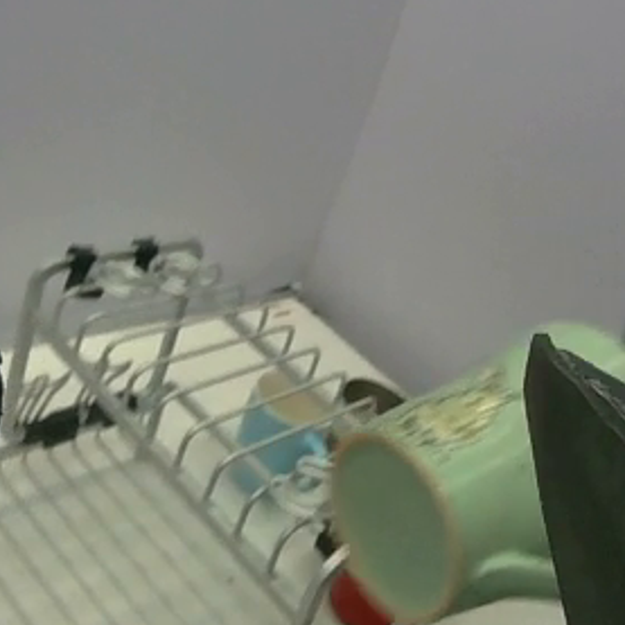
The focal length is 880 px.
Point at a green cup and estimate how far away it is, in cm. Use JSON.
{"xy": [434, 483], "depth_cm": 29.4}
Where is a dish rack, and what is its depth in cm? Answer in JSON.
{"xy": [138, 608], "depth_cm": 68.2}
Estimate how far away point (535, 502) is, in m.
0.302
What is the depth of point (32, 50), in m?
0.779
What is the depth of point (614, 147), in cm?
92.1
